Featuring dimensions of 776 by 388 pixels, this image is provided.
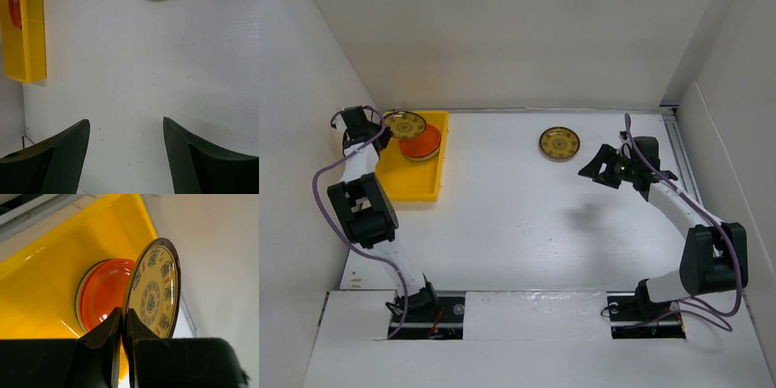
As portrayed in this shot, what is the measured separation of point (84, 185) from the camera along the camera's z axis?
0.470 meters

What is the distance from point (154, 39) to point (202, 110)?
13.0 centimetres

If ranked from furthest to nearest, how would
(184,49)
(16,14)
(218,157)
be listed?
(16,14), (184,49), (218,157)

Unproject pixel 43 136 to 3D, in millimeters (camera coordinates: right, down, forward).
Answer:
(-327, 149, 643)

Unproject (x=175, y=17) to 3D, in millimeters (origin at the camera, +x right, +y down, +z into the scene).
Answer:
(65, -113, 242)

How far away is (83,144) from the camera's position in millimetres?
131

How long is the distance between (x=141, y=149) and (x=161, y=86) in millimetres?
127

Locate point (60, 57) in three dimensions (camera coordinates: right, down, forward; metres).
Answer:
(-0.194, -0.111, 0.478)

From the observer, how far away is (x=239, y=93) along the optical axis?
0.198 metres

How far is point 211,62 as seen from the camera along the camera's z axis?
21.6 centimetres

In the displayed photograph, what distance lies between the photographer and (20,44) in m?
0.671

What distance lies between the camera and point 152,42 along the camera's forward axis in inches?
10.73

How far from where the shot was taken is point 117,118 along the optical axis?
1.135ft

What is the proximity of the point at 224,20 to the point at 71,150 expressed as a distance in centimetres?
21.7

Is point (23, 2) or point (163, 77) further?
point (23, 2)

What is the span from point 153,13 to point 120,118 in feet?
0.646

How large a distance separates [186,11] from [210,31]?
0.045m

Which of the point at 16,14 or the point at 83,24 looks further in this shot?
the point at 16,14

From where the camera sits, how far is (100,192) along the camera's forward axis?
41.9 cm

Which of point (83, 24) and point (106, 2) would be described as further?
point (83, 24)

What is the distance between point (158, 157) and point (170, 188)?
0.178 ft

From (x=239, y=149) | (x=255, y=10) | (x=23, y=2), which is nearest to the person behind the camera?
(x=255, y=10)

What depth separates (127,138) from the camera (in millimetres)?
333
